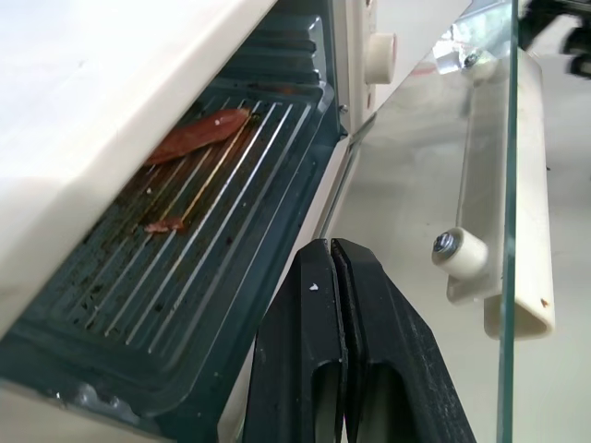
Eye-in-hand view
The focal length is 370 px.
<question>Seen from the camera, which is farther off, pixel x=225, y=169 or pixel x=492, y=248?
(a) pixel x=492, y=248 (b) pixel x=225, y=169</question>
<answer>b</answer>
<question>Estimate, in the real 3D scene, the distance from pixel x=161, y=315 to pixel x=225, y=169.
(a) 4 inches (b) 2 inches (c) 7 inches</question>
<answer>a</answer>
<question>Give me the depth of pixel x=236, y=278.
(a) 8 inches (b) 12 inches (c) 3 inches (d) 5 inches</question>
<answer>a</answer>
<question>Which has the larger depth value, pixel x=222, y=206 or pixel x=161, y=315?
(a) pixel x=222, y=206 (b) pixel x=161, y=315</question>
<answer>a</answer>
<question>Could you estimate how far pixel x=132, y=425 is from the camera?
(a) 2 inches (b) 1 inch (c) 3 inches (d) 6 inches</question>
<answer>d</answer>
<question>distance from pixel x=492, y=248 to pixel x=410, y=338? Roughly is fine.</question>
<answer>2 inches.</answer>
